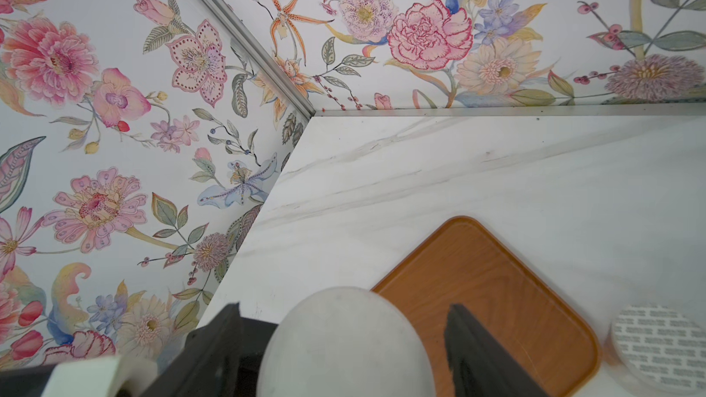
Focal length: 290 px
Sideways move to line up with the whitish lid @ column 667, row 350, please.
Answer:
23.4 cm to the right.
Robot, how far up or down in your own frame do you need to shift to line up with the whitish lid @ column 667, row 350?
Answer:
12.0 cm down.
